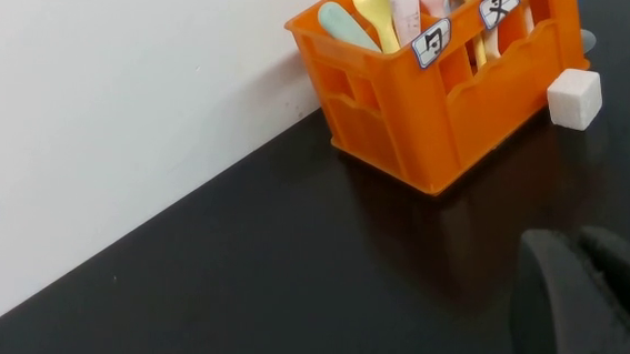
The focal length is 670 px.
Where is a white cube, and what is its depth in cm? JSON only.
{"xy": [576, 91], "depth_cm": 51.9}
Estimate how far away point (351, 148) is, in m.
0.60
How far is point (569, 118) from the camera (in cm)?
53.4
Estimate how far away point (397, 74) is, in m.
0.46
